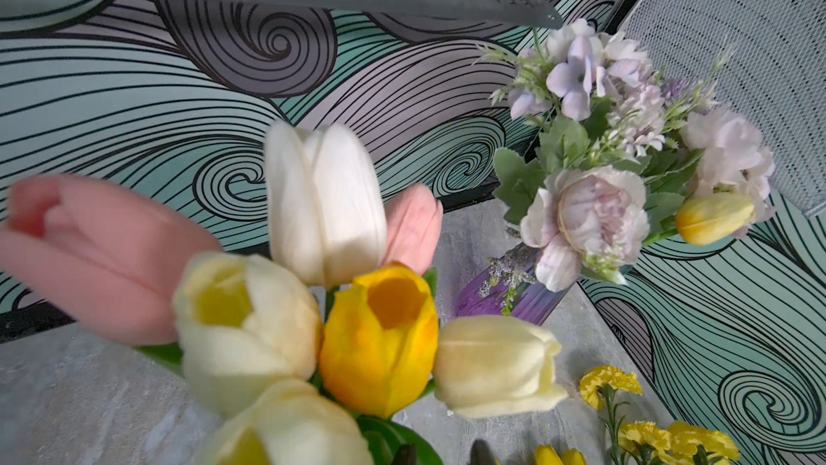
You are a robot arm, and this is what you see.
**Question:** If the lilac bouquet were moved to the opposite side of the gripper, would it then be to the right of the gripper from the camera's view?
**Answer:** no

**Question:** Poking the lilac bouquet so it moves toward the image's vertical centre line: left or right side?
**Answer:** right

